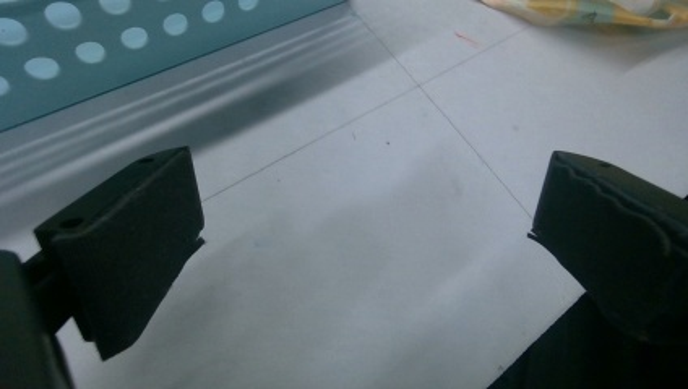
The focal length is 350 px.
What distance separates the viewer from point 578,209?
7.3 centimetres

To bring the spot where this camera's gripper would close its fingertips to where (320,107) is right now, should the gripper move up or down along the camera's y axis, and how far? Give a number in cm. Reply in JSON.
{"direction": "up", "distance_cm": 3.2}

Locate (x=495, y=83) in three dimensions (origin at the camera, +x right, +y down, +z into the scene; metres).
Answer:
(0.073, -0.053, 0.168)

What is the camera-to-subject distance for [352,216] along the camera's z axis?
13.4 centimetres

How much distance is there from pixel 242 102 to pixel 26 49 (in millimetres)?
67

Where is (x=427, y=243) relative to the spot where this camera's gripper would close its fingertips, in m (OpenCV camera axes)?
(0.027, 0.023, 0.026)

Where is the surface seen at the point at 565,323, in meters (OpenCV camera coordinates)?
(0.082, 0.048, 0.129)

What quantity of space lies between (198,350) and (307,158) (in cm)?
7.7

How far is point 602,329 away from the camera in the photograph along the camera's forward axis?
0.424 ft

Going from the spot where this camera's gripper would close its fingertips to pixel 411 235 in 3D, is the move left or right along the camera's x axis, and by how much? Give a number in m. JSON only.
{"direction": "right", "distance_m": 0.021}

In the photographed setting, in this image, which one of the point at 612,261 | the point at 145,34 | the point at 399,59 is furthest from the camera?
the point at 399,59

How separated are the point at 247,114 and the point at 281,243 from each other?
0.056 m

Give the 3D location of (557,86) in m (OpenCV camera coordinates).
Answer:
(0.106, -0.054, 0.173)

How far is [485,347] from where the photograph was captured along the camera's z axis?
12.3 cm

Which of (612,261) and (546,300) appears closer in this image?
(612,261)

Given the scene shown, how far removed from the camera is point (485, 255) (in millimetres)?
135

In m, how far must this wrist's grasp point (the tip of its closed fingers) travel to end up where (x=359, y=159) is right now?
0.037

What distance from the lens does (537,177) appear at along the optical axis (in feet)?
0.498

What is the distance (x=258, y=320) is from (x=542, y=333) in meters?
0.101

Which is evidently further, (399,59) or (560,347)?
(399,59)

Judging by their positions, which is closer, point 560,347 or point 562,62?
point 560,347

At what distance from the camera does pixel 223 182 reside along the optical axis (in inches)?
5.22

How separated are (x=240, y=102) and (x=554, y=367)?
6.09 inches

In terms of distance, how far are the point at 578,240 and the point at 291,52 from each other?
0.441 feet

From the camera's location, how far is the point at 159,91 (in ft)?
0.468

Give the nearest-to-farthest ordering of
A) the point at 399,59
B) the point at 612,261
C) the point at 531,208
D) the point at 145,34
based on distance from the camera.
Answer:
the point at 612,261
the point at 145,34
the point at 531,208
the point at 399,59

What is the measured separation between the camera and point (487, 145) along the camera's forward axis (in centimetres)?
15.4
